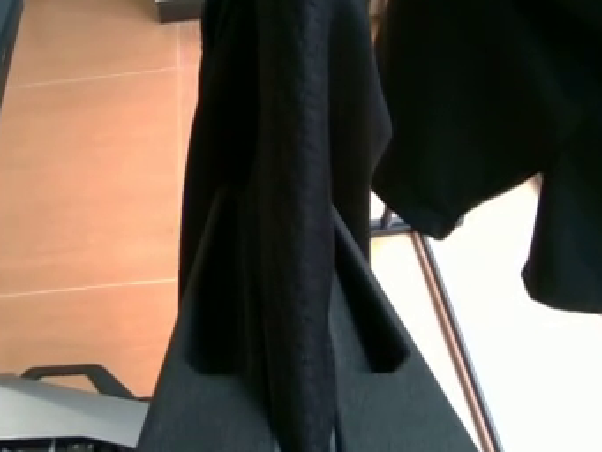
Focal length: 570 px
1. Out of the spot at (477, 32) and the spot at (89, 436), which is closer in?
the spot at (477, 32)
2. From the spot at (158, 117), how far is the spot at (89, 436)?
107 centimetres
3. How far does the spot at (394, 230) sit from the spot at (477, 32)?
97 centimetres
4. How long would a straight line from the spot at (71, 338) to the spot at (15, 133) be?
75 centimetres
